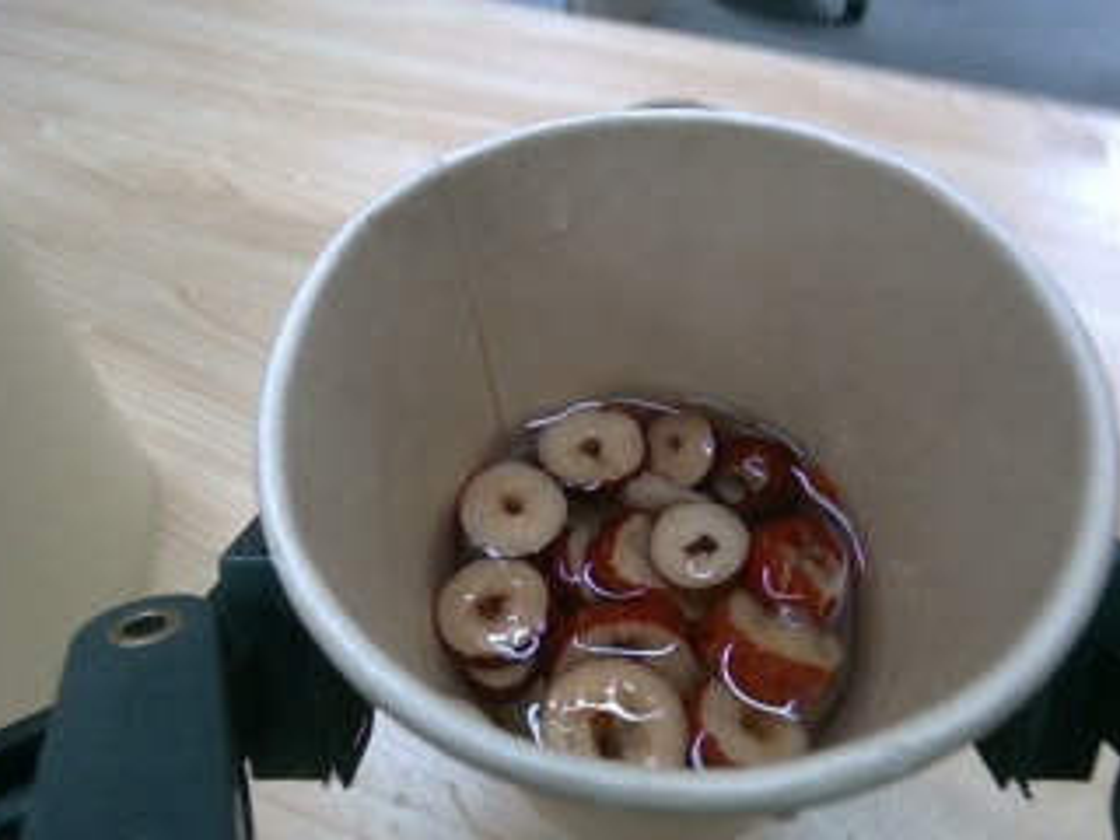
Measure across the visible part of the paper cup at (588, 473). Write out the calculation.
Real size ~ 7.6 cm
Edge pixels: (262, 506), (1112, 421)
Size in pixels = sqrt((1112 - 262)**2 + (506 - 421)**2) = 854 px
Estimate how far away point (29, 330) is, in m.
0.139
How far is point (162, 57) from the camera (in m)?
0.345
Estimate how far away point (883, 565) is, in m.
0.104
